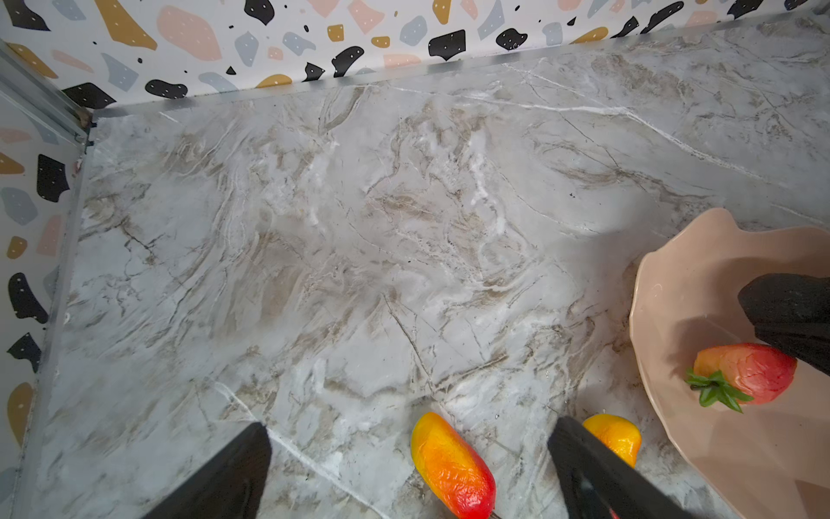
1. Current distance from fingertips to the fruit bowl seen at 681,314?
13.6 inches
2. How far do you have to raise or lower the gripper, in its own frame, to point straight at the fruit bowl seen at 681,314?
Down by 3.3 inches
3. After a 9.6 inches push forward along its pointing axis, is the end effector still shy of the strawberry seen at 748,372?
No
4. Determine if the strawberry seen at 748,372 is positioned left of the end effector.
No
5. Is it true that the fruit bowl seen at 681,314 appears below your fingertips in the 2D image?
No
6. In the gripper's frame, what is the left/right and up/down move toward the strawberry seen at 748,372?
Right by 11.1 inches, down by 3.6 inches
